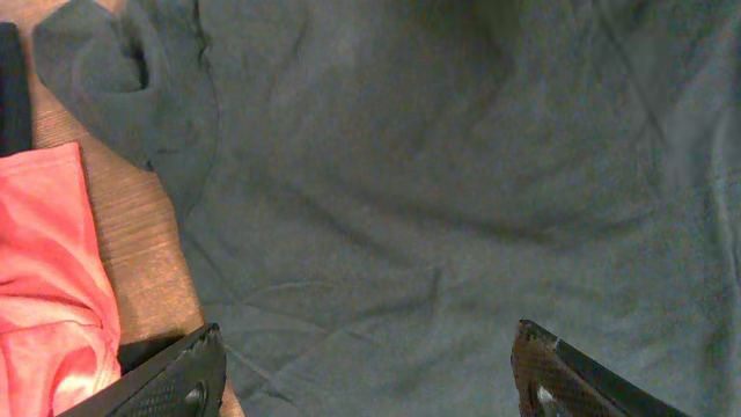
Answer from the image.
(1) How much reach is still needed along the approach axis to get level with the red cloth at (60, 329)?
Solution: Still 11.6 centimetres.
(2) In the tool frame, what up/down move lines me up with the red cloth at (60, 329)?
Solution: Move 10.9 centimetres down.
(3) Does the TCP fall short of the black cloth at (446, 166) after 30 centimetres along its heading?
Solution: Nope.
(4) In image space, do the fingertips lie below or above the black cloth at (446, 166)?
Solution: The fingertips appear below the black cloth at (446, 166) in the picture.
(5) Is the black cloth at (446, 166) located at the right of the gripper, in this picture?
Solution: Yep.
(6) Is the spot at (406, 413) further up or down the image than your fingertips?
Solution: The spot at (406, 413) is further down in the image.
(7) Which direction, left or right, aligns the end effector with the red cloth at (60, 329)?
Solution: Looks like left.
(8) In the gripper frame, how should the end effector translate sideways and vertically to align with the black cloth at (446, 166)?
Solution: Shift 5.7 centimetres right and 2.4 centimetres down.
